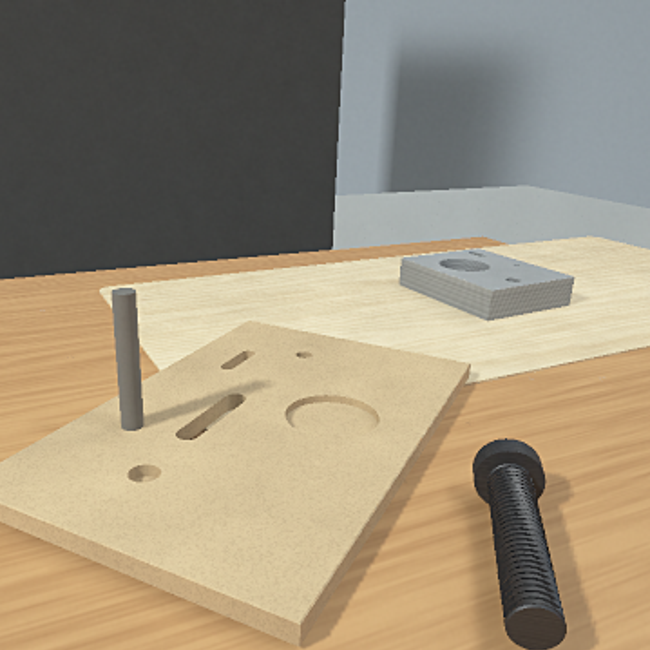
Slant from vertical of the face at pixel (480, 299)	0 deg
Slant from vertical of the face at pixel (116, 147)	0 deg
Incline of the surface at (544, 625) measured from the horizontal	90 deg
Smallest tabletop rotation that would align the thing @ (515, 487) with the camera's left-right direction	81 deg
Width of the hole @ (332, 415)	0.04 meters
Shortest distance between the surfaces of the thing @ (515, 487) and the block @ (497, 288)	0.21 meters
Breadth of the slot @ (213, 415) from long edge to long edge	0.01 meters
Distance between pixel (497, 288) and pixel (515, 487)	0.24 meters
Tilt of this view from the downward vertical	70 deg
